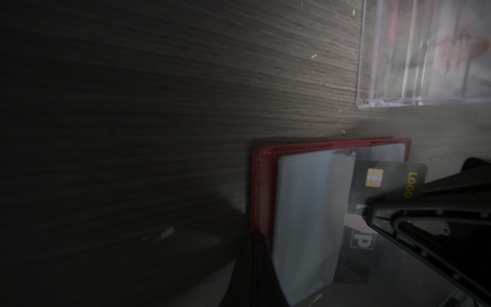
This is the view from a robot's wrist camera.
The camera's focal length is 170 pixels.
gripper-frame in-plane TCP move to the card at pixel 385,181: 8.4 cm right / 2.4 cm up.
